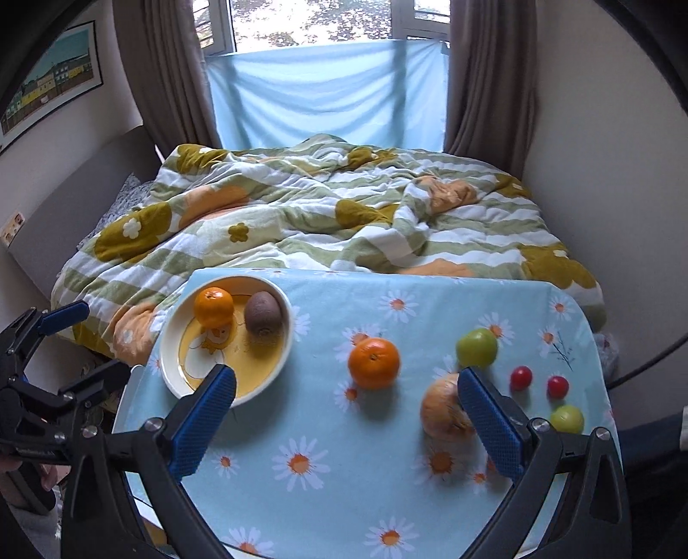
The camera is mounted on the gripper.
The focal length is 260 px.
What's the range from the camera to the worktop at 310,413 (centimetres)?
27.8 cm
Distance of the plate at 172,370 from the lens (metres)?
0.288 m
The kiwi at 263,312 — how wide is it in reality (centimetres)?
5.0 cm
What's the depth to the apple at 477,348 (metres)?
0.270 m
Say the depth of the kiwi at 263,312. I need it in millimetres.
318 mm
